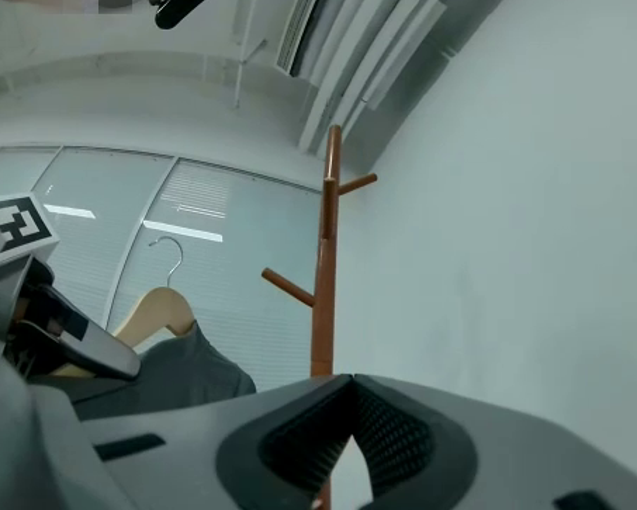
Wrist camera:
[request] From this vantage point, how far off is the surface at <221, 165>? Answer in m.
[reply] about 1.234 meters
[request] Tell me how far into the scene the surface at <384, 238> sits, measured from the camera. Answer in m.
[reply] about 1.128 meters
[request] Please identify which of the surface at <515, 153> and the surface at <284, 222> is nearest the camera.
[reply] the surface at <515, 153>
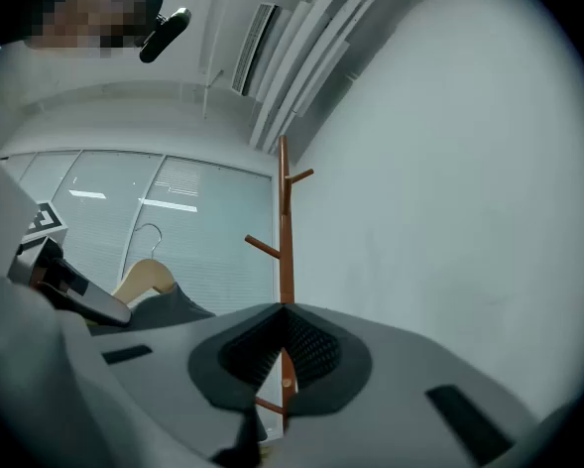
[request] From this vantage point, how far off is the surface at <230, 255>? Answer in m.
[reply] about 0.948 meters
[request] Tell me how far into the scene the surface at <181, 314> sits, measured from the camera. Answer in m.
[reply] about 0.186 meters
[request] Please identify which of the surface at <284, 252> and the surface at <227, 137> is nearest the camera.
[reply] the surface at <284, 252>
